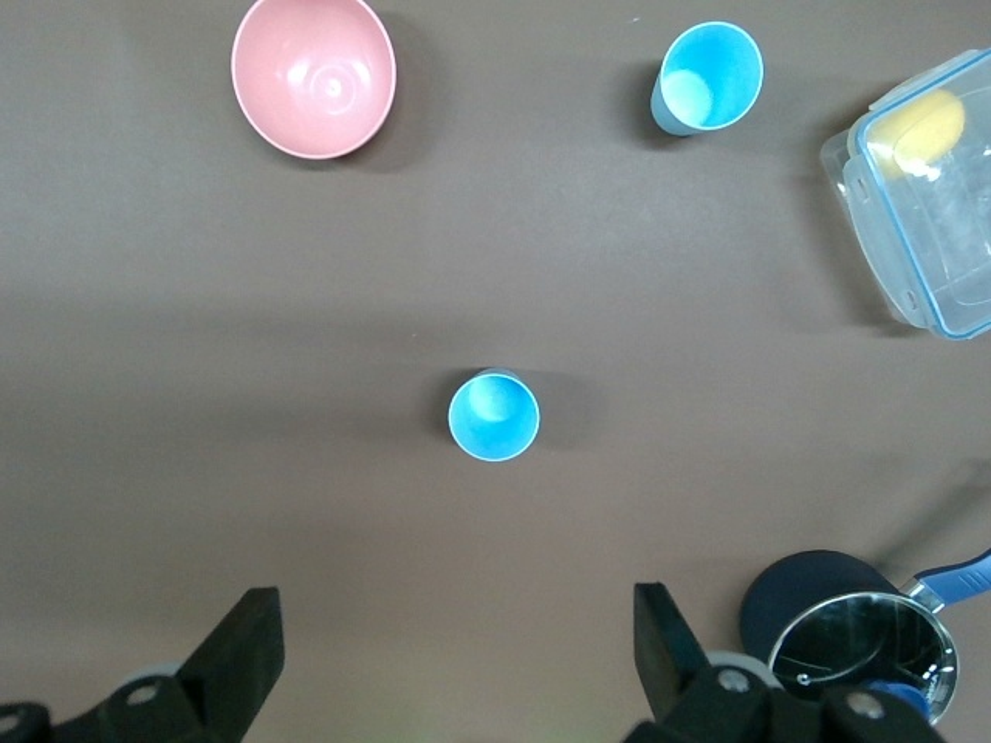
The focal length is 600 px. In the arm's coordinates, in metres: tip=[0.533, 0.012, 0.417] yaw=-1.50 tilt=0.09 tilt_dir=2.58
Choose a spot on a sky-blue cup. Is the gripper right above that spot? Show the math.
Sky-blue cup: at (496, 415)
Spot straight below the gripper: (507, 351)
Error right in the image: about -0.012 m
Error up in the image: about -0.062 m
Image right, in the arm's axes = (cos(yaw), sin(yaw)) = (cos(-1.50), sin(-1.50)) = (0.071, -0.997)
Image up, in the arm's axes = (-sin(yaw), cos(yaw)) = (0.997, 0.071)
Move = error right * image right + error up * image up = -0.012 * (0.071, -0.997) + (-0.062) * (0.997, 0.071) = (-0.063, 0.008) m
New position = tip + move = (0.533, 0.012) + (-0.063, 0.008) = (0.470, 0.020) m
Distance to move = sqrt((-0.063)^2 + 0.008^2) = 0.064 m
Lined up (within 0.02 m)? 0.064 >= 0.02, so no
